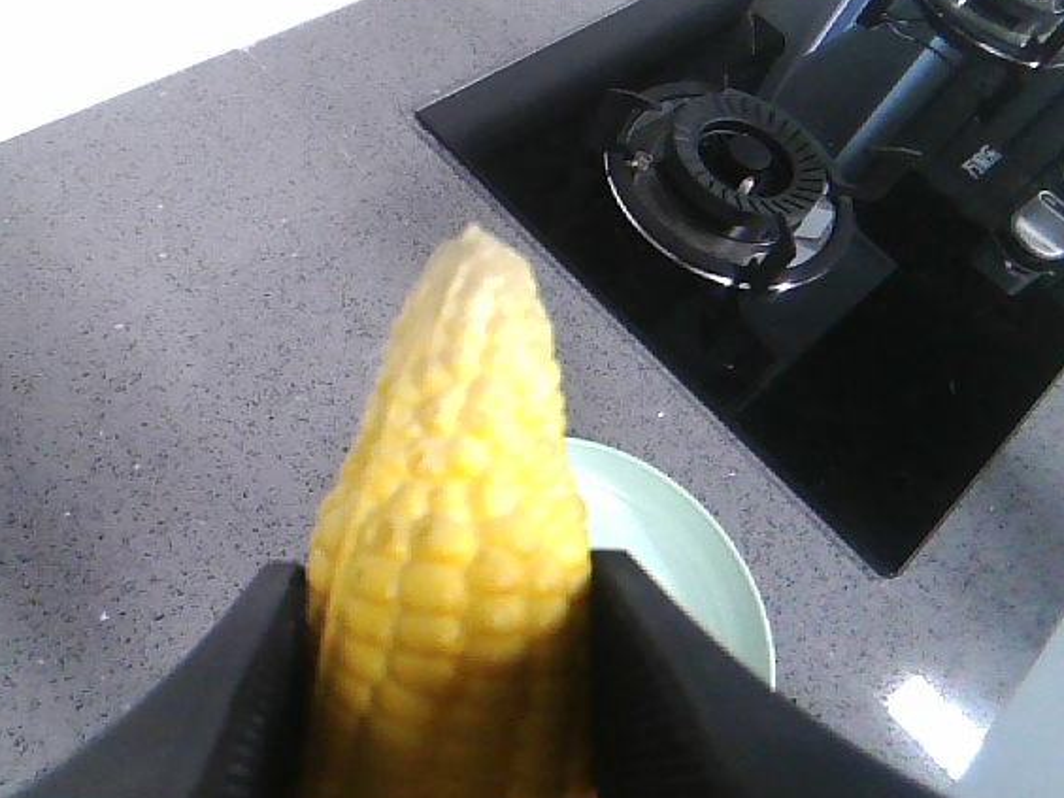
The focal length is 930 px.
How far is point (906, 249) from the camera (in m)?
0.642
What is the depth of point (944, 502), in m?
0.538
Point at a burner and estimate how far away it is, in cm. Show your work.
Pixel: (721, 180)
Opposite edges: (612, 187), (832, 187)
Size in pixels = 832 − 612 = 220 px
True size ≈ 14.4 cm
Distance from the camera = focal length × true size ÷ size in pixels = 930 × 14.4 ÷ 220 = 60.9 cm
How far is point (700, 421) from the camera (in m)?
0.534
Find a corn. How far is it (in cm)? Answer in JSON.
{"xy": [449, 555], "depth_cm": 9.8}
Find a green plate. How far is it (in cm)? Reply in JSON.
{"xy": [642, 514], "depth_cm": 48.1}
